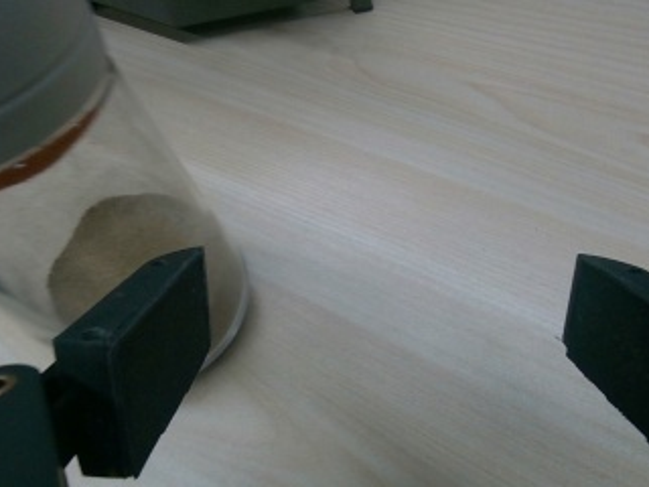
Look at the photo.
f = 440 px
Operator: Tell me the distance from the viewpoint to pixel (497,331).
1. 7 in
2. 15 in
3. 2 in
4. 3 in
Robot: 1
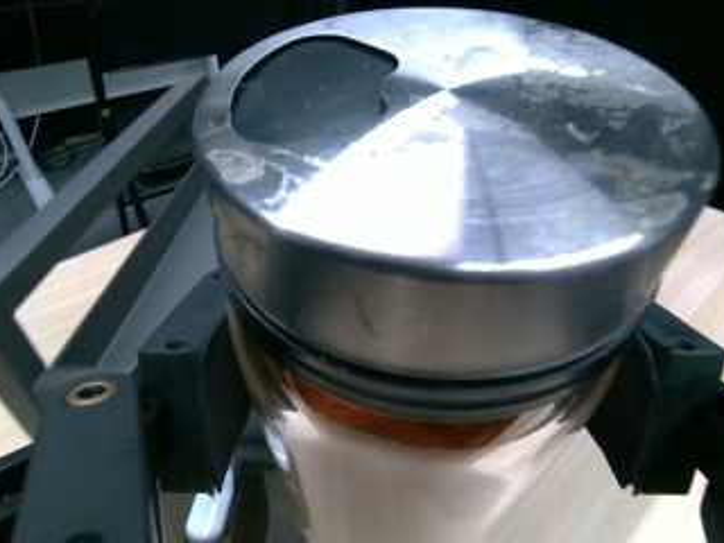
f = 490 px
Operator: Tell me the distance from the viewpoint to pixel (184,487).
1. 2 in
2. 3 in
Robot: 2
